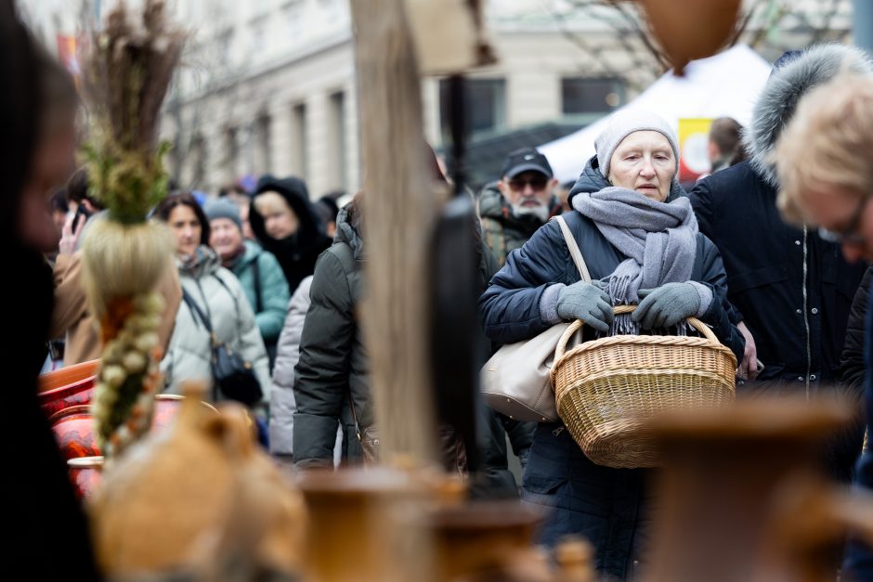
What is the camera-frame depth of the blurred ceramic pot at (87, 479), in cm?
627.0
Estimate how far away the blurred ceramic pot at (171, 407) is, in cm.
712.6
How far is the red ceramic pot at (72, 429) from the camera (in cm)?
735.4
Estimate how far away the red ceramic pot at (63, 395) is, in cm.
787.7
